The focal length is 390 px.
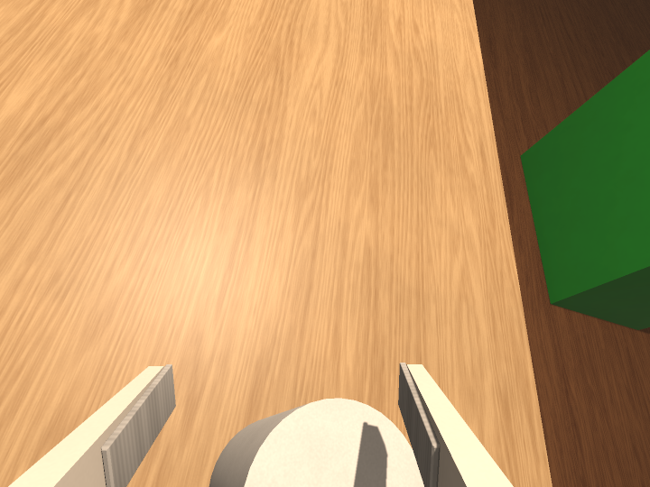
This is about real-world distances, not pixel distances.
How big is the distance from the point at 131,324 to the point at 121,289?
0.70 inches

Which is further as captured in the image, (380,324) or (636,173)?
(636,173)

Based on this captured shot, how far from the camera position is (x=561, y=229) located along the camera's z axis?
1.295m

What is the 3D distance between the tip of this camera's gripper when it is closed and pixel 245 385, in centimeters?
8.5

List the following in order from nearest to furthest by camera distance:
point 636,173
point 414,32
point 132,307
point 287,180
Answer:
1. point 132,307
2. point 287,180
3. point 414,32
4. point 636,173

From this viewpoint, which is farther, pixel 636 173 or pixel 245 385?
pixel 636 173

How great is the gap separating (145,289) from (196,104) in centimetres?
12.7

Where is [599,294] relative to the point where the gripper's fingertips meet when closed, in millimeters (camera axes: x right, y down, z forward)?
(837, 115, 1058)

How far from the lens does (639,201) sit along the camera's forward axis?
1075 mm

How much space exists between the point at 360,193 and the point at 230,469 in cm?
18.2

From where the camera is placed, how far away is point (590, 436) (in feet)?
3.534

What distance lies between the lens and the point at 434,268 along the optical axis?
0.839 feet

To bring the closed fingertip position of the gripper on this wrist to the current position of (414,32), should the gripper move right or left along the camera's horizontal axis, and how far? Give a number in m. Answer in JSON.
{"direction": "right", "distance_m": 0.101}

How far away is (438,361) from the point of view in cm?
22.4

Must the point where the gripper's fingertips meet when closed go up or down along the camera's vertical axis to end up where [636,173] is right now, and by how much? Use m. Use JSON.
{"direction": "up", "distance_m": 0.239}

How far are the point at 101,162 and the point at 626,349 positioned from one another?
1615 millimetres

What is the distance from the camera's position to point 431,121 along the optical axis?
33.0 cm

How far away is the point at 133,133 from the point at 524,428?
0.283 metres

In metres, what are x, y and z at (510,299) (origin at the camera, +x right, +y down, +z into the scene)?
(0.128, 0.039, 0.268)

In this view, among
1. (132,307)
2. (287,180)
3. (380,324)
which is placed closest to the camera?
(132,307)

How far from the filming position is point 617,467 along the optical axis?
1.061m

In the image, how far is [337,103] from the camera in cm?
29.6

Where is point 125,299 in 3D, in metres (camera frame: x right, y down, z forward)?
(-0.092, 0.026, 0.179)

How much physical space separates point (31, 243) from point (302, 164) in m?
0.152

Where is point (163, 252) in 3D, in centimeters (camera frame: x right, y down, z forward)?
(-8.1, 0.5, 19.5)

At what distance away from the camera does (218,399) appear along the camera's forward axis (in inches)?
6.84

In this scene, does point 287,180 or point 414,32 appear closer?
point 287,180
